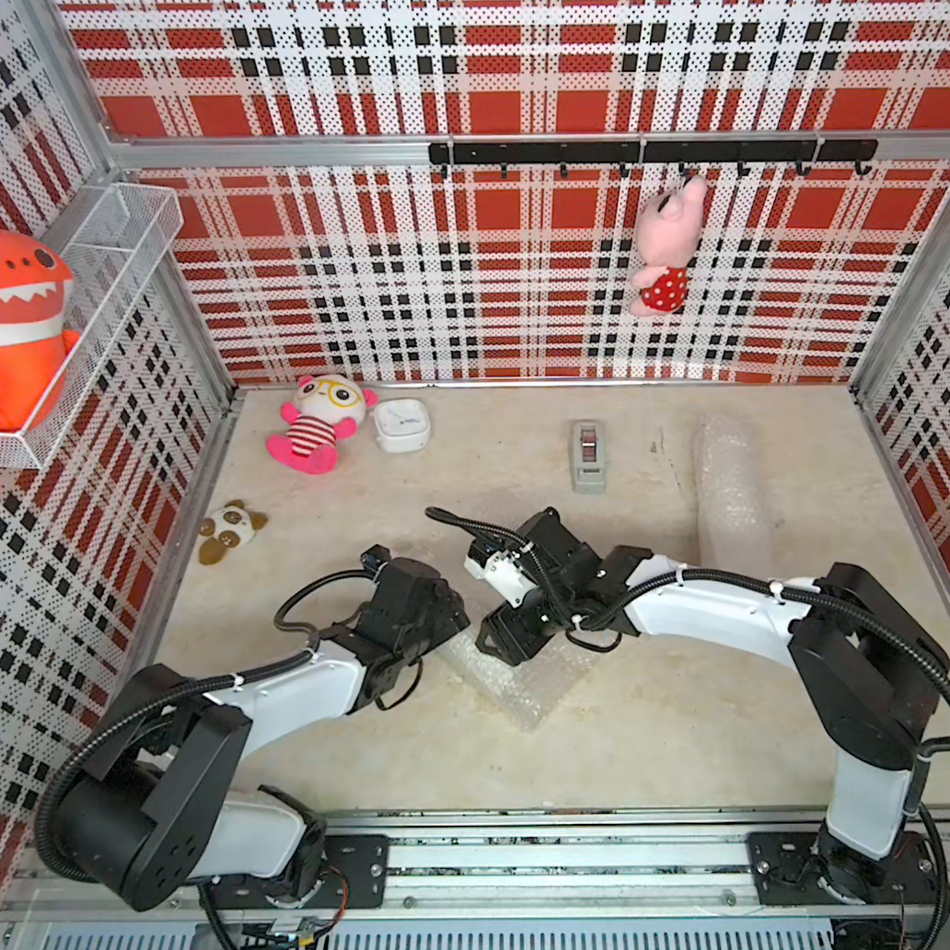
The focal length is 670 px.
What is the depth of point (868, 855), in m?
0.62
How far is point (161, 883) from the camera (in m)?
0.43
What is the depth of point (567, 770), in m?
0.83
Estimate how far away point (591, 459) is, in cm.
109.2
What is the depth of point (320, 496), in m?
1.09
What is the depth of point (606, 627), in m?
0.65
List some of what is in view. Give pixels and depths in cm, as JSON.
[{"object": "brown white plush dog", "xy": [232, 525], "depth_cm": 101.4}, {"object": "white alarm clock", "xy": [402, 424], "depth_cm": 114.2}, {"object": "pink striped plush doll", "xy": [326, 410], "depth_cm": 111.8}]
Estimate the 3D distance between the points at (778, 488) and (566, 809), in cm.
59.0
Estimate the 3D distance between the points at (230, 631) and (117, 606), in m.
0.17
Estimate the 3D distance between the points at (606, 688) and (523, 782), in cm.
15.8
